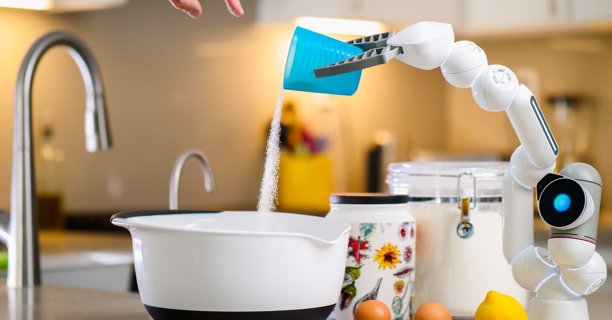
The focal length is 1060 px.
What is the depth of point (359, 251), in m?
1.257
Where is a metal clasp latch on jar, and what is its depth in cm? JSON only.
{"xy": [465, 208], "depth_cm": 132.1}
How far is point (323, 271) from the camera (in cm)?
117.8
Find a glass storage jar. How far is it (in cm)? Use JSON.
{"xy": [457, 233], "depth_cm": 132.2}
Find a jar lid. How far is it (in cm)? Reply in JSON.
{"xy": [447, 179], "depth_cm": 135.1}
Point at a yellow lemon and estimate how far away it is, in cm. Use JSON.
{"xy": [500, 308], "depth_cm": 117.1}
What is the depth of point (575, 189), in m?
1.138
